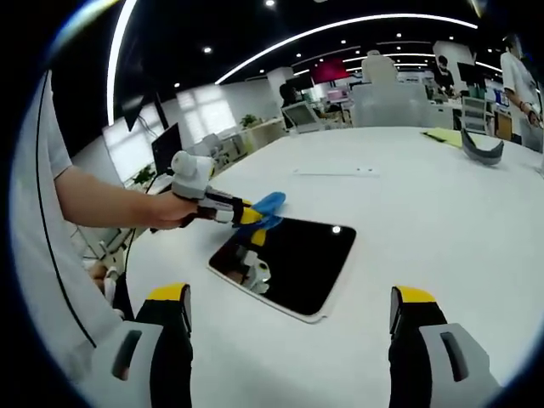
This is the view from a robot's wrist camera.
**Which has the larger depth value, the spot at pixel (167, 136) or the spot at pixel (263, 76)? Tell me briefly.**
The spot at pixel (263, 76) is the farther one.

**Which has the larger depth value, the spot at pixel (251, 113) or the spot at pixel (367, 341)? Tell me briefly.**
The spot at pixel (251, 113) is the farther one.

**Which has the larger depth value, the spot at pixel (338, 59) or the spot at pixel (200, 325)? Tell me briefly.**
The spot at pixel (338, 59) is the farther one.

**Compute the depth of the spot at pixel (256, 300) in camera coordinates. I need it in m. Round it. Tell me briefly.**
Depth: 0.21 metres.

